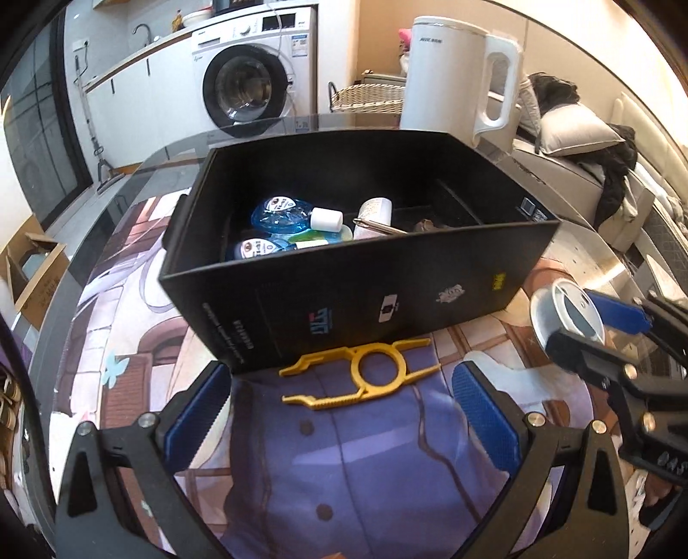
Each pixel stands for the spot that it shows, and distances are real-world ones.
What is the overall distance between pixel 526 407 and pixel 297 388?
0.414ft

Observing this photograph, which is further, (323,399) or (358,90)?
(358,90)

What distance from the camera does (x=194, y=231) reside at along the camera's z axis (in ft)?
0.311

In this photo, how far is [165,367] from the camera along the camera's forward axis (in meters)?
0.122

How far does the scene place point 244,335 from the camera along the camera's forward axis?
0.326ft

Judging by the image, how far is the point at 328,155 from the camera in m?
0.164

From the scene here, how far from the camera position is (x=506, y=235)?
9.4cm

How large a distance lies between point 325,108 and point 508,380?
125.2 cm

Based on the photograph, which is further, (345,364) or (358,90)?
(358,90)

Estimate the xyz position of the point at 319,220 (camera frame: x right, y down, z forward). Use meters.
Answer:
(-0.014, -0.039, 0.153)

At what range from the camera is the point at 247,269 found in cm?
7.5

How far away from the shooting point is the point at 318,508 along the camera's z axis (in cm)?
8.3

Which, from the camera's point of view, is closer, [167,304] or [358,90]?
[167,304]

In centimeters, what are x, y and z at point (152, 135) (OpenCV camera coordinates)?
(-123.1, -96.7, 115.9)

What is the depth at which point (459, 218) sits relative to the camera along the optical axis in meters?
0.181

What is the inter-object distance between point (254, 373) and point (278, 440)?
3.7 centimetres

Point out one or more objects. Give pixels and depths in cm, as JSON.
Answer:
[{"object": "black box", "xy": [387, 297], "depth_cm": 10.4}, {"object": "printed mat", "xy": [365, 473], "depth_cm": 9.5}, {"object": "white electric kettle", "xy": [456, 73], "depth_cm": 26.8}]

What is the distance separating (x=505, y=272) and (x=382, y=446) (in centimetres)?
10.3
